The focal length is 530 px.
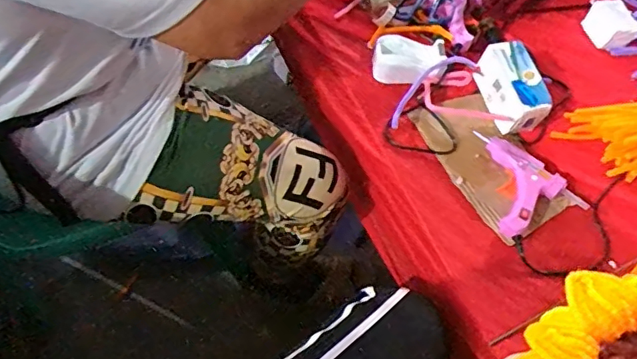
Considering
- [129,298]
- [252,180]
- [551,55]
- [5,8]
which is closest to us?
[5,8]

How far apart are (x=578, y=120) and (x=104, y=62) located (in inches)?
23.06

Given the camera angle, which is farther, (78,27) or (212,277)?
(212,277)

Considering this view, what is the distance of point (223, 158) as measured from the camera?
2.224ft

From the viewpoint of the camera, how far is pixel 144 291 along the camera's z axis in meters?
1.152

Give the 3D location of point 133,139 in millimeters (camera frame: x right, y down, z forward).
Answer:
(-230, -50, 644)

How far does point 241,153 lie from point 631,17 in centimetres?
58.7

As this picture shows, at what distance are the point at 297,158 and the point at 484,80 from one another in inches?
10.80

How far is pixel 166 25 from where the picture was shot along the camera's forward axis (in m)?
0.539

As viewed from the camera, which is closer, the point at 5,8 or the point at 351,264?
the point at 5,8

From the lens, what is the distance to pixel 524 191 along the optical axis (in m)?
0.645

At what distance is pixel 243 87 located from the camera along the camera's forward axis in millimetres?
1452

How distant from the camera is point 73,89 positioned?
596mm

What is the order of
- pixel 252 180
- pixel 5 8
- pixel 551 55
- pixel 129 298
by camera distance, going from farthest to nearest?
pixel 129 298 → pixel 551 55 → pixel 252 180 → pixel 5 8

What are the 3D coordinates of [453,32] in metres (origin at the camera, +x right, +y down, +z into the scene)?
(0.196, -0.214, 0.777)

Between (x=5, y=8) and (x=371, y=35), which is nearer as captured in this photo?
(x=5, y=8)

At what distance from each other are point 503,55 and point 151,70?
0.454 meters

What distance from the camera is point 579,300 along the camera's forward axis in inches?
9.32

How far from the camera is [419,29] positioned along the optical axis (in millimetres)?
789

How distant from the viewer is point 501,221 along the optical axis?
0.640 meters

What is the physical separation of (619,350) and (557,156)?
0.520m

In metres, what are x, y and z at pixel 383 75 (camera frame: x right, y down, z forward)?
(0.091, -0.145, 0.741)

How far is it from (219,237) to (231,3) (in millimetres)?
694
